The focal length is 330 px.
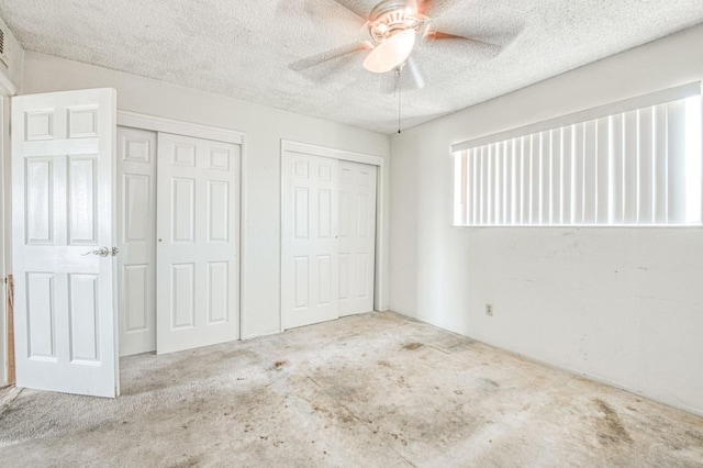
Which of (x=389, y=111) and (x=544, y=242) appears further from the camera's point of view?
(x=389, y=111)

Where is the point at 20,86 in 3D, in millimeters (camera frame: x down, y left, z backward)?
(-1081, 2424, -2381)

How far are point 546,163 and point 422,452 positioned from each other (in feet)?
8.11

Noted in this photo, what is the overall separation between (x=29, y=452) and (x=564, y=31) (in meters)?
3.87

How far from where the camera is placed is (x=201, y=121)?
10.1ft

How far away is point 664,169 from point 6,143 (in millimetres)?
4503

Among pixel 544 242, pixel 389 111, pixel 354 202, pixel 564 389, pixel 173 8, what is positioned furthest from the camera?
pixel 354 202

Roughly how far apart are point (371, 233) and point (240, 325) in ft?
6.68

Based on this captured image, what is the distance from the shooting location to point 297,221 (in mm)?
3742

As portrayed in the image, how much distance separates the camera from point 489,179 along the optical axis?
330cm

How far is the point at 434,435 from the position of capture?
1821mm

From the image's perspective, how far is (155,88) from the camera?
9.39 feet

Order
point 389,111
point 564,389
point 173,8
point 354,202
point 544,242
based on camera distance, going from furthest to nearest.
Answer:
point 354,202
point 389,111
point 544,242
point 564,389
point 173,8

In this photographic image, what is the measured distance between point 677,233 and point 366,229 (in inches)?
117

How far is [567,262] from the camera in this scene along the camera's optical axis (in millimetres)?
2674

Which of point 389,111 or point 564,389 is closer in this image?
point 564,389

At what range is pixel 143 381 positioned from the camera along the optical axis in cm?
240

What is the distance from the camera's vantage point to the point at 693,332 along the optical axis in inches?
81.6

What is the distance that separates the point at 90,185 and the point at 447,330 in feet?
11.5

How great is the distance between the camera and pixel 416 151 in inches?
161

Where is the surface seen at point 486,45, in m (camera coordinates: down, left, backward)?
(-1.29, -0.92, -2.23)

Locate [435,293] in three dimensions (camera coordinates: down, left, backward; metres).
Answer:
(0.71, -0.99, -3.85)

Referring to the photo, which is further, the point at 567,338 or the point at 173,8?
the point at 567,338
